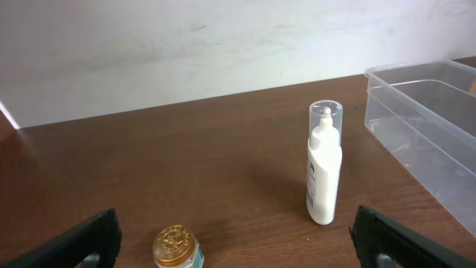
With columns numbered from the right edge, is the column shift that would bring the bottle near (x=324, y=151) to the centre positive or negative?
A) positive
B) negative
A
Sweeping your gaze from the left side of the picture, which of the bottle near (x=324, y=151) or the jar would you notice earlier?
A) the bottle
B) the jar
B
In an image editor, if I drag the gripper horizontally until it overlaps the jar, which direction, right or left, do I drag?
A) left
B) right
A
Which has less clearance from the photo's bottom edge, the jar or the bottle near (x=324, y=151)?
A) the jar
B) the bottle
A
